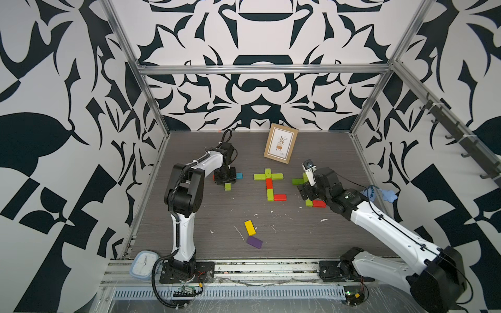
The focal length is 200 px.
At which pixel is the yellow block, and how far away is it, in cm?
(249, 226), 85.9 cm
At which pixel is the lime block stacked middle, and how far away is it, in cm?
(268, 172), 102.7 cm
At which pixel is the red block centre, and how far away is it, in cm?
(269, 182), 101.2 cm
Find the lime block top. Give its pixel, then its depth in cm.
(259, 176), 101.1 cm
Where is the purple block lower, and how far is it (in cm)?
(253, 241), 83.6 cm
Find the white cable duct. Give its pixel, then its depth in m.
(146, 293), 0.718 m
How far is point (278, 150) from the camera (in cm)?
107.0
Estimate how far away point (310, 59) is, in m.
0.929
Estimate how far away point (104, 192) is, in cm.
77.3
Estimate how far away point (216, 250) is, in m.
0.815
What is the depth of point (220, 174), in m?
0.864
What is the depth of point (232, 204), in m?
0.938
